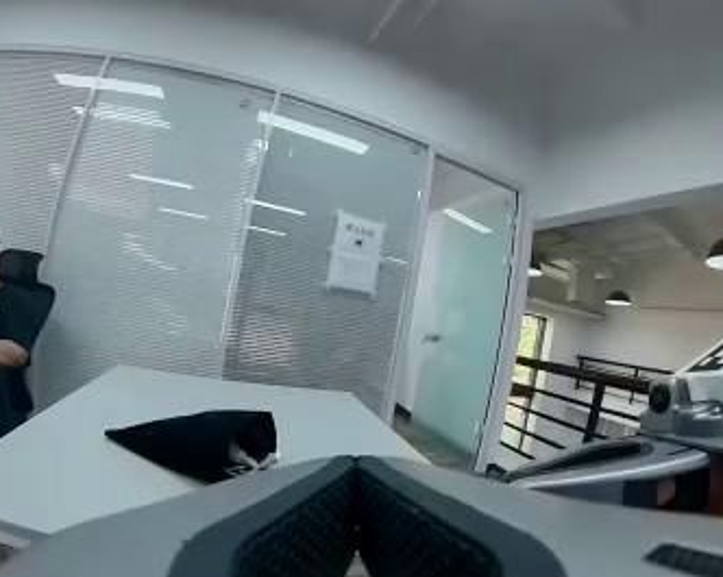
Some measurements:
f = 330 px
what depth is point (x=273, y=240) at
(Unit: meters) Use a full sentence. Point (x=273, y=240) is at a depth of 1.71 meters.
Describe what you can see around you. I'm in an office-like room, with my dark gripper fingers at the bottom of the view and a white table holding a black pouch in front of me. Behind the table is a glass partition with blinds and a door, and a dark chair stands at the left with part of a person's arm showing. On the right, a dark railing overlooks a space with hanging lamps, and part of a grey and white machine is nearby.
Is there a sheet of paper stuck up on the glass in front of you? Yes, a whitish sheet of paper is attached to the glass.
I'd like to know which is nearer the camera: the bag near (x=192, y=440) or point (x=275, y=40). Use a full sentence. Looking at the bag near (x=192, y=440) and point (x=275, y=40), the camera sits closer to the bag near (x=192, y=440).
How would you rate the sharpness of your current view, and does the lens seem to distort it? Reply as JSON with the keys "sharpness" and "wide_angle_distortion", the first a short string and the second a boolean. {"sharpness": "somewhat soft", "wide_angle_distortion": true}
